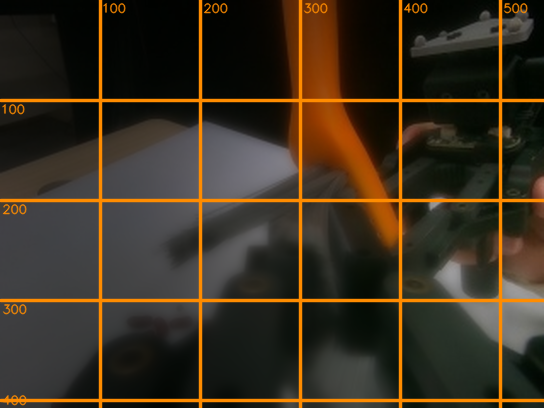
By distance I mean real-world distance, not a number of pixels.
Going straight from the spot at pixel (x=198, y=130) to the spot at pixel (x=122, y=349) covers 53.5 centimeters.
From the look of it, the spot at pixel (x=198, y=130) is 56.9 centimeters from the camera.
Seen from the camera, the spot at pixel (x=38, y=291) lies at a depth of 28.0 centimeters.
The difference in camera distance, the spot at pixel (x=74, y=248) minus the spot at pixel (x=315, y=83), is 22.0 centimeters.
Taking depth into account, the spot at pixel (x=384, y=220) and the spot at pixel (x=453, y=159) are 8.7 centimeters apart.
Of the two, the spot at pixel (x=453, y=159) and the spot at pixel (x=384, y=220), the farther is the spot at pixel (x=453, y=159).
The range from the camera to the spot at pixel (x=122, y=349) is 5.9 centimeters.
